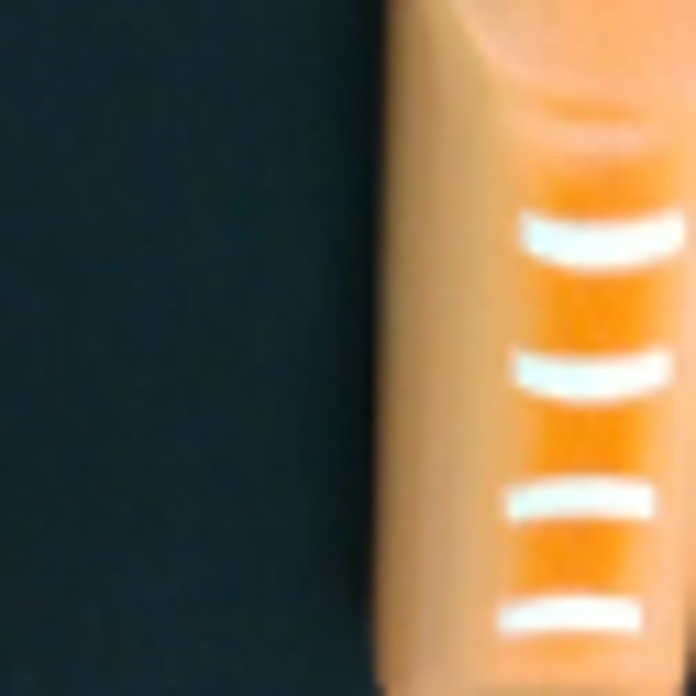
**Question:** If I'm looking through this camera, how far away is the block at (580, 259)?
[1] 6.5 inches [2] 4.5 inches [3] 9.4 inches [4] 13.5 inches
**Answer:** 1

**Question:** What depth would a depth sensor at the camera report for pixel (182, 524)?
[1] 12.1 inches [2] 7.8 inches [3] 5.1 inches
**Answer:** 2

**Question:** Quick one: depth of pixel (447, 491)?
[1] 18.3 inches [2] 7.2 inches [3] 29.2 inches [4] 11.4 inches
**Answer:** 2

